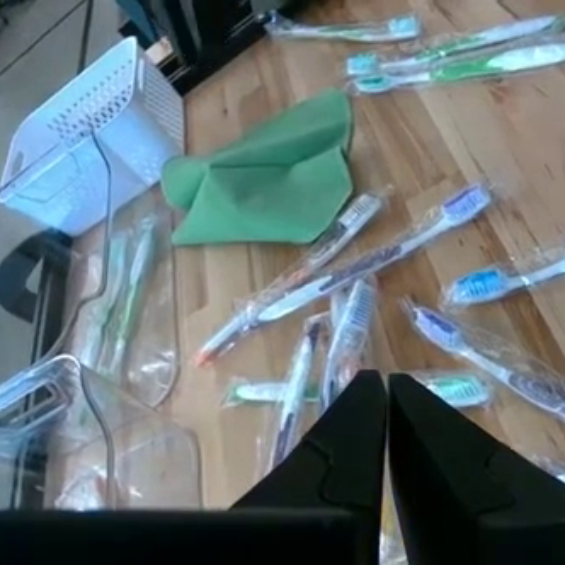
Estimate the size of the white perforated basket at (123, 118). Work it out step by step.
True size ≈ 20.7 cm
Edge pixels: (18, 209), (169, 86)
Size in the image = √((169 − 18)² + (209 − 86)²) = 195 px
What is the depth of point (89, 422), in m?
0.455
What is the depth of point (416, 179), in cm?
39.4
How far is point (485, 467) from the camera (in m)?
0.068
